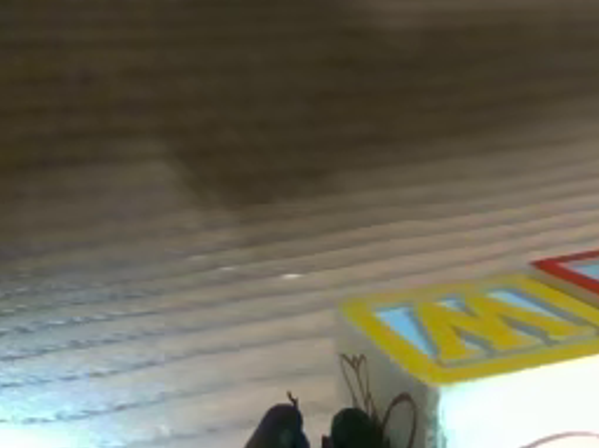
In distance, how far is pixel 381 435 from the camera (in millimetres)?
87

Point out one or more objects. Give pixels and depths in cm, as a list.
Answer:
- yellow-topped block (506, 388): 7.9 cm

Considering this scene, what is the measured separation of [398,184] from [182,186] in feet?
0.15

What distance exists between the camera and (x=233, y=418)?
0.494 feet

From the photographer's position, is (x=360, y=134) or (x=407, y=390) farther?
(x=360, y=134)

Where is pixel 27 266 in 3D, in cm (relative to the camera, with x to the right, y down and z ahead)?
(-4.5, 0.7, 12.8)

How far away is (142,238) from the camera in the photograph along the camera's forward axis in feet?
0.45

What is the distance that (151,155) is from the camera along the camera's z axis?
0.13 meters

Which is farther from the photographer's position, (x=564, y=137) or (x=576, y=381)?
(x=564, y=137)

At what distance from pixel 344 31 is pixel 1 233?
2.88 inches

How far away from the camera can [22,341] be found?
0.13m

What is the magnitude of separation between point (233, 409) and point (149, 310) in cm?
2.7

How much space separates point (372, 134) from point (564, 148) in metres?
0.06

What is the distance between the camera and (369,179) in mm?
156

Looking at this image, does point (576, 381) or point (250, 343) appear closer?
point (576, 381)

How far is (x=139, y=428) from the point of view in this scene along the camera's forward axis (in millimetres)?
142

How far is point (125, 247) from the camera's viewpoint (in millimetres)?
135

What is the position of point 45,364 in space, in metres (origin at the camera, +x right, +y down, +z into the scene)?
(-0.043, 0.024, 0.132)
